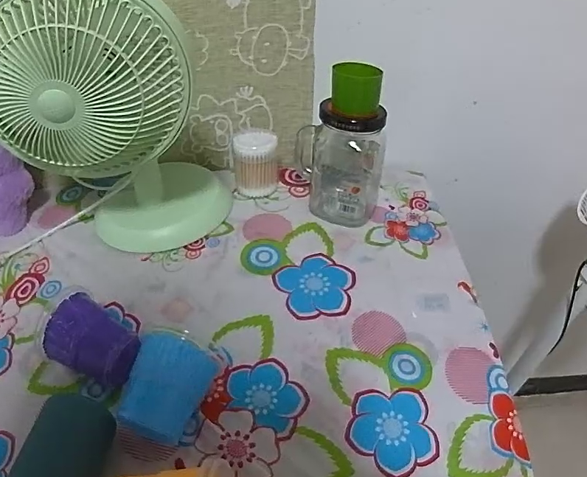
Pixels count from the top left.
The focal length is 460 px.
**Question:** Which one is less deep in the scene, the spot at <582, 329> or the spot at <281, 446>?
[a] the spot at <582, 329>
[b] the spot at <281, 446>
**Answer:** b

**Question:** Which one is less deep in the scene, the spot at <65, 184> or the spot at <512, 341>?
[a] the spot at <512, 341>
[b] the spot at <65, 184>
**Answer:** b

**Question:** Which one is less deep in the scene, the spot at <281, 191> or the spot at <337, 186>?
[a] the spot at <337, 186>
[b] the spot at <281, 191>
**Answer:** a

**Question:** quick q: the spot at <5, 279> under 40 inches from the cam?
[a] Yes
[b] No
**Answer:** a

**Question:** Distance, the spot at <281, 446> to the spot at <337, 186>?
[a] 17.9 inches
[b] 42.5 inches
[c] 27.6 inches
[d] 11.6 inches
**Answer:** d

